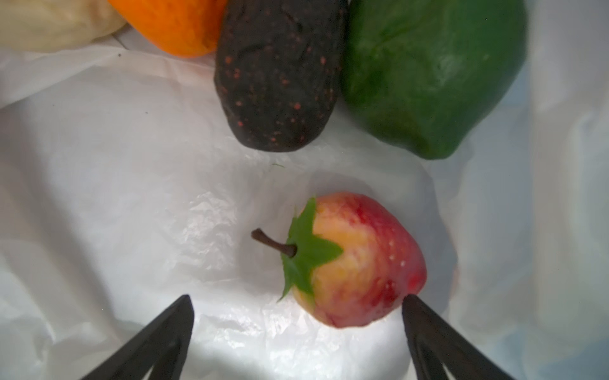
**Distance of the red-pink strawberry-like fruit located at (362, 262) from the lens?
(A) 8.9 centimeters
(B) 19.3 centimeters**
A

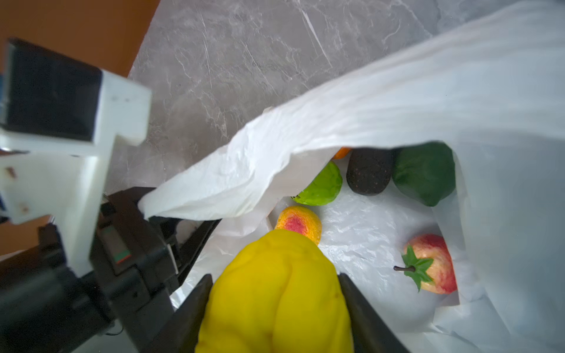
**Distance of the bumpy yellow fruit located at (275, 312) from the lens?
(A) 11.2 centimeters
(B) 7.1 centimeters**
B

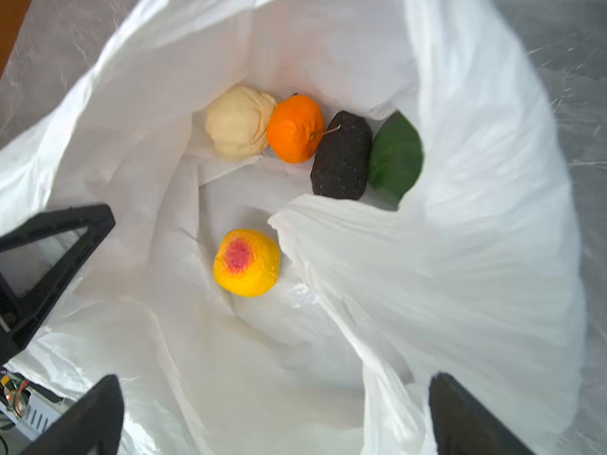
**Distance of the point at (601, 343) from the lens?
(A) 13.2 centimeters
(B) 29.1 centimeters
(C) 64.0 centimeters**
B

